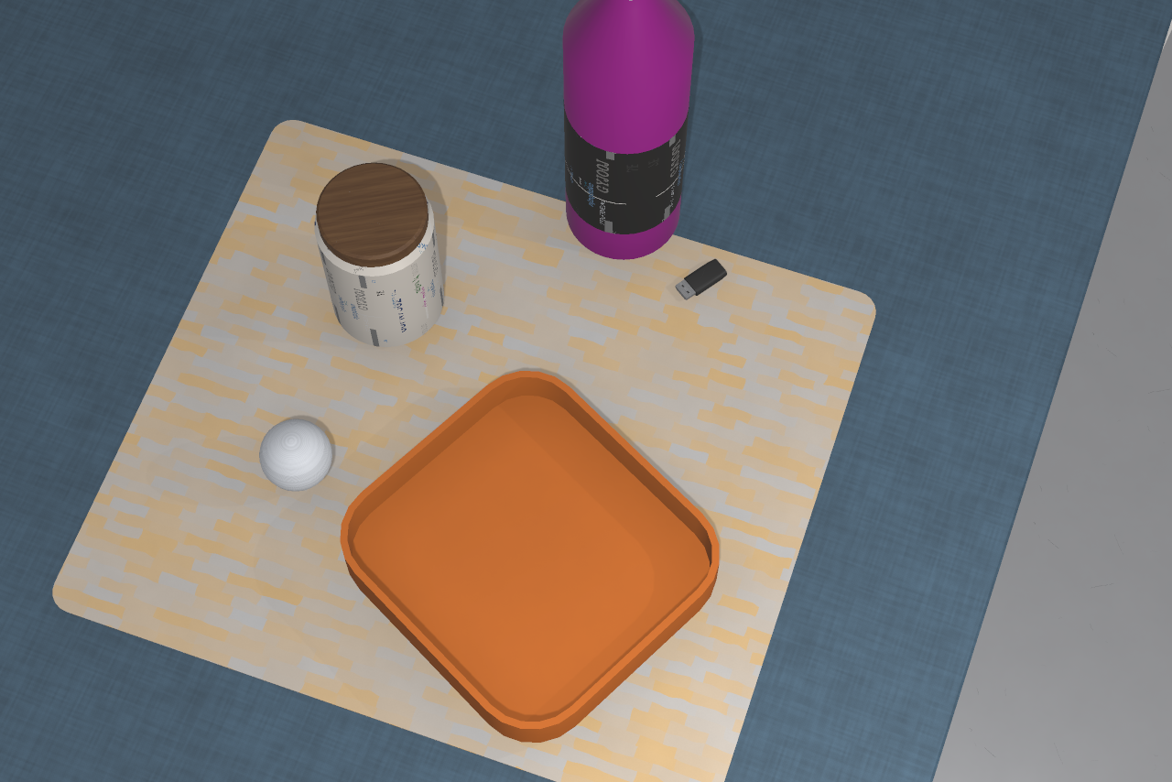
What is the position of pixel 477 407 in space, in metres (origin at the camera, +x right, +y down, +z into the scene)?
(-0.078, 0.012, 1.479)

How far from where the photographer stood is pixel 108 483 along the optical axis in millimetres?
1482

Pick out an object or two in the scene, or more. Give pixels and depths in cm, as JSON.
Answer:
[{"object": "plug", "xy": [701, 279], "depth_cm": 154.2}, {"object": "jar", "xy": [380, 254], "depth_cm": 140.3}]

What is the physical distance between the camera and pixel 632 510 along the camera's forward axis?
1.470 metres

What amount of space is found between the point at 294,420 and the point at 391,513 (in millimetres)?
96

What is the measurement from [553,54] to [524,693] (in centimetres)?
52.8

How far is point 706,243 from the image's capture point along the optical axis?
156.5 centimetres

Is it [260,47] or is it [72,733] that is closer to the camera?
[72,733]

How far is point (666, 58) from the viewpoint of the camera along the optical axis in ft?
4.396

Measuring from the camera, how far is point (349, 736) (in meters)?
1.406

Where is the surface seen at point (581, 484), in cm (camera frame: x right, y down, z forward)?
(-0.3, 6.8, 147.8)

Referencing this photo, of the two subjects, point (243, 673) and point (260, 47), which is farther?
point (260, 47)

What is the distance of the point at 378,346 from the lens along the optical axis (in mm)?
1521

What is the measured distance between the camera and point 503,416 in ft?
4.924

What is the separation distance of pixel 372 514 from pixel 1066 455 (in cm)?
122.2

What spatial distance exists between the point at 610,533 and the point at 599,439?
2.81 inches

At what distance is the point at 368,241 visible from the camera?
140.7 cm
